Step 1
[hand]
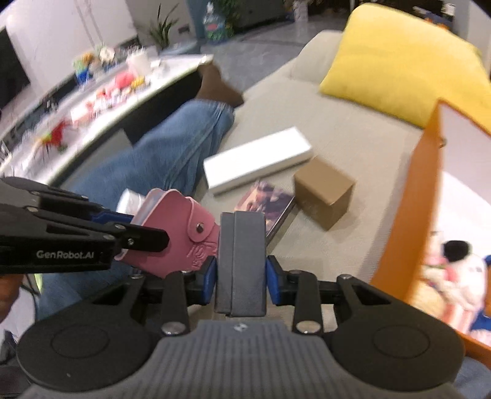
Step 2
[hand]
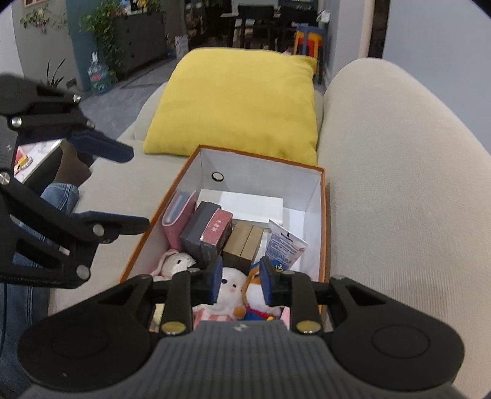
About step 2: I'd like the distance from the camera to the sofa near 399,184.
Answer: approximately 22 centimeters
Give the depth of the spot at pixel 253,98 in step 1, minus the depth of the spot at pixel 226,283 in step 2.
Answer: 22 centimeters
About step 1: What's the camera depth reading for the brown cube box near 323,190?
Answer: approximately 23 centimeters
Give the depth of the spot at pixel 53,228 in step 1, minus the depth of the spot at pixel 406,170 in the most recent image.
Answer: -14 centimeters
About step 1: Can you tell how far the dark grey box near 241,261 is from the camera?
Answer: approximately 13 centimeters
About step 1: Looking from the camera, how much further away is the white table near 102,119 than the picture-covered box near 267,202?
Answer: approximately 35 centimeters
